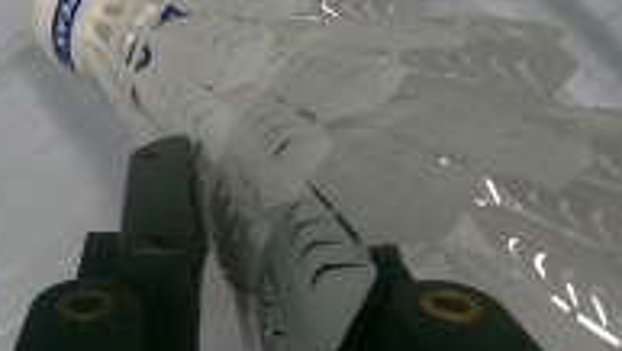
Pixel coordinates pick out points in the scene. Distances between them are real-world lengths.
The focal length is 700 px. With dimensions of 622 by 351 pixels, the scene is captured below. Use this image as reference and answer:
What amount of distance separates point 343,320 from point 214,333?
69mm

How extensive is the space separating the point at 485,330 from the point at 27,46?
13.8 centimetres

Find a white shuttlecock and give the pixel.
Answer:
[327, 117]

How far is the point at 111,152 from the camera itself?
0.159 meters

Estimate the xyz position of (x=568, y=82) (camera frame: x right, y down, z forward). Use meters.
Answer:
(0.055, -0.020, 0.166)

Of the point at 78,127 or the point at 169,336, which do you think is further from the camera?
the point at 78,127

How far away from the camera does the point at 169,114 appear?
0.392 ft

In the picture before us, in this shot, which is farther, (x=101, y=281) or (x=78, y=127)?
(x=78, y=127)

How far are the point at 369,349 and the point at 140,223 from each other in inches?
1.19

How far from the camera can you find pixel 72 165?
0.519ft

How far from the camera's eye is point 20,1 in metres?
0.172

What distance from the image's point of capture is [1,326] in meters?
0.146

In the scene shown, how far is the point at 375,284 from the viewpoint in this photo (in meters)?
0.081

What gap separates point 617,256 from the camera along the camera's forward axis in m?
0.133

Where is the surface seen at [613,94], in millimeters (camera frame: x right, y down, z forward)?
(63, -17, 166)

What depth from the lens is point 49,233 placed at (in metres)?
0.153

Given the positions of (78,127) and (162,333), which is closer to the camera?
(162,333)
